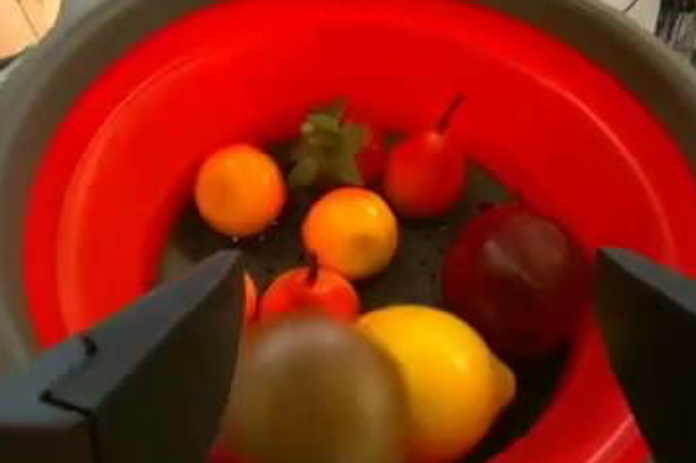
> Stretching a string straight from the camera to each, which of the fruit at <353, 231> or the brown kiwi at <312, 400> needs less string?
the brown kiwi
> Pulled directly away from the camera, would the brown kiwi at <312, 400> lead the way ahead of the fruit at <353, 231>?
no
